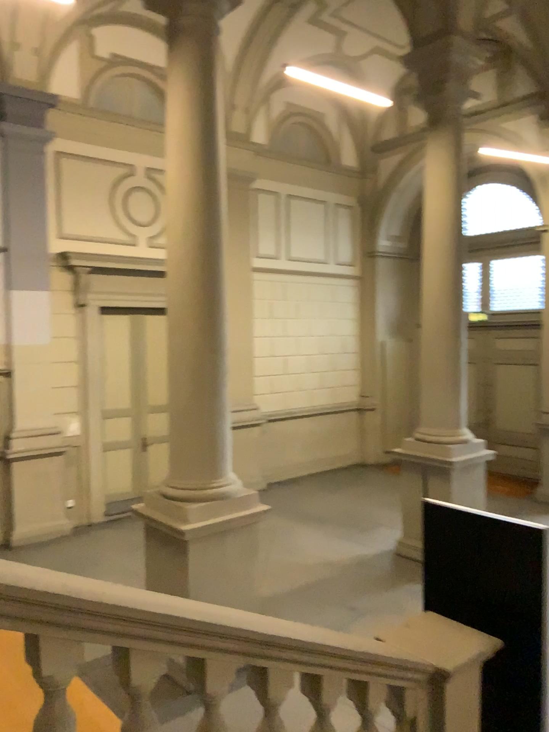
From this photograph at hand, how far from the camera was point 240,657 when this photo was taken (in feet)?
6.95

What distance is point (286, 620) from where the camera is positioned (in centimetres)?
239

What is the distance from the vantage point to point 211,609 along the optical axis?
6.72 feet

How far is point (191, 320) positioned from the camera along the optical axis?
4.97 meters

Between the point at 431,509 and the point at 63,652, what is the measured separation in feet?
7.70

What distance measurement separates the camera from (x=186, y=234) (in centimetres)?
499

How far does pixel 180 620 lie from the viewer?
191 centimetres

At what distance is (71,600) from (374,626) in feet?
6.57

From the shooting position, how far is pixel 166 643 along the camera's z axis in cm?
192

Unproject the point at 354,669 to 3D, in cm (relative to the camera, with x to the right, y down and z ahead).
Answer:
(32, 122, 245)

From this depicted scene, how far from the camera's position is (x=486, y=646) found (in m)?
2.99

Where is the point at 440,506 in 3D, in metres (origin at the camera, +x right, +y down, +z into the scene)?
(0.94, 0.81, 3.49)

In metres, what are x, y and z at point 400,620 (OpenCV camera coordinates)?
(0.67, 1.37, 3.27)

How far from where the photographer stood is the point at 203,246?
4.98 metres
